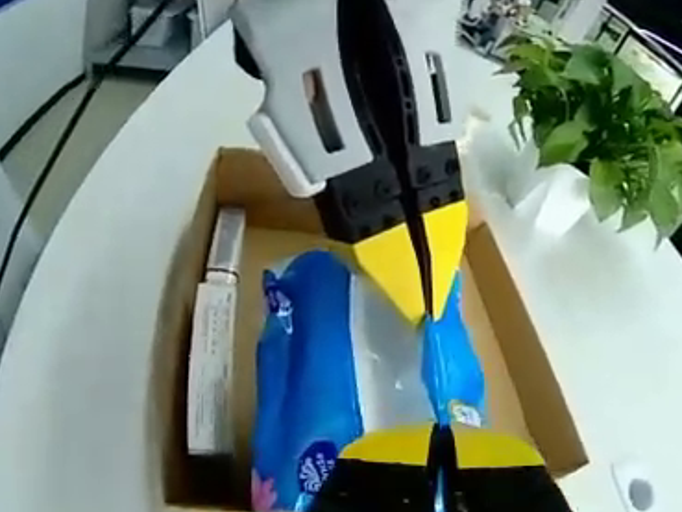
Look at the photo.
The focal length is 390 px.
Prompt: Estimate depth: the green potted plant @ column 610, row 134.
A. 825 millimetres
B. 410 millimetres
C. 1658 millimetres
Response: B

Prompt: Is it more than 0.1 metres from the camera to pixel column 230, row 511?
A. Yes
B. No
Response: A

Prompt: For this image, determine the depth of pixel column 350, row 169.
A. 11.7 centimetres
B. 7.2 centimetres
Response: A

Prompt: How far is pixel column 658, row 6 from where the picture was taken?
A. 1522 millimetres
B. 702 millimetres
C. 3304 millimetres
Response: C

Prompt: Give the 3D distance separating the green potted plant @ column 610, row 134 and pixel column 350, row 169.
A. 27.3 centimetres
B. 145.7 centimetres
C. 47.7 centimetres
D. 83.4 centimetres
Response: C

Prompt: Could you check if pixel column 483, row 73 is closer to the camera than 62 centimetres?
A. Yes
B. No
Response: B

